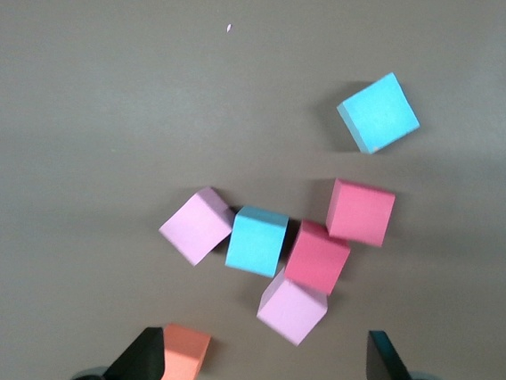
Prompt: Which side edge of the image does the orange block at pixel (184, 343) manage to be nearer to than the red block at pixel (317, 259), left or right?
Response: left

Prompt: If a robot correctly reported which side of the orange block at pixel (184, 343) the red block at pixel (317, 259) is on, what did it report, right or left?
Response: right

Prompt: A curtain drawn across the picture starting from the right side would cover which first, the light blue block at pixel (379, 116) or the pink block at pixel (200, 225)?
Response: the light blue block

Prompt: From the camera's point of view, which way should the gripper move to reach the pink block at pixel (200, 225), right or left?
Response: left

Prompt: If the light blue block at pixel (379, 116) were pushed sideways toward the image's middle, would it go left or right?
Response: left

